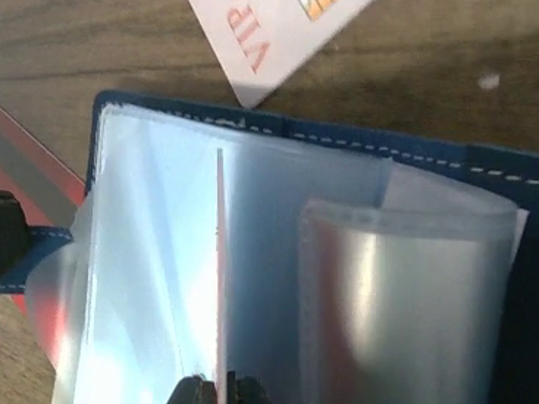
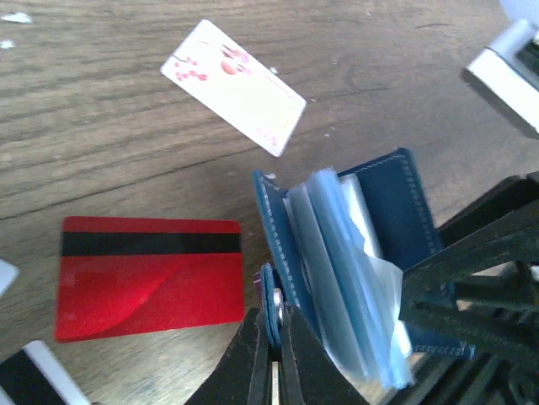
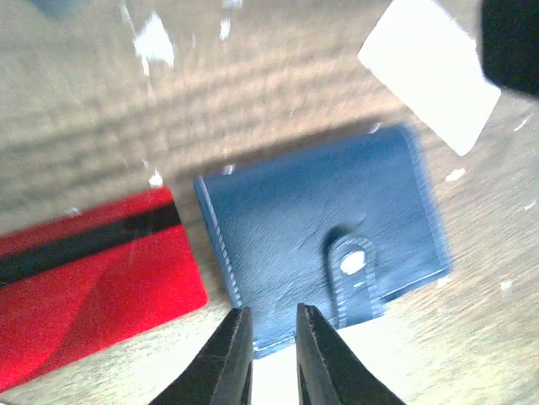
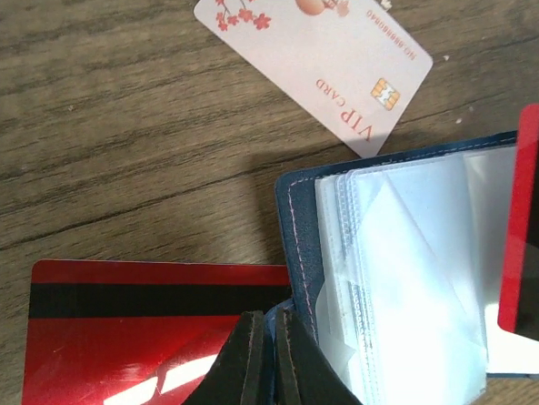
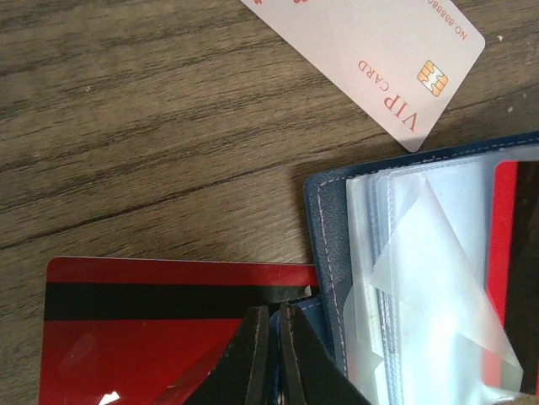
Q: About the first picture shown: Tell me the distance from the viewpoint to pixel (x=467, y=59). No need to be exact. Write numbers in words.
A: four inches
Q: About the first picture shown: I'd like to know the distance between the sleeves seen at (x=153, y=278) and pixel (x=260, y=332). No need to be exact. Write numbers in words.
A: one inch
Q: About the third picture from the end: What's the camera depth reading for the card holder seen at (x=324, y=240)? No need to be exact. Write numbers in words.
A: five inches
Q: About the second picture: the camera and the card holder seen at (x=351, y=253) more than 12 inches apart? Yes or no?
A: no
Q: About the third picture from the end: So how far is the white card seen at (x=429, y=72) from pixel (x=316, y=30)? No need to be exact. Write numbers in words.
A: three inches
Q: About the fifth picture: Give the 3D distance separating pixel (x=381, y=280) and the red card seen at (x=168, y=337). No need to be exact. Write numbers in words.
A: three inches
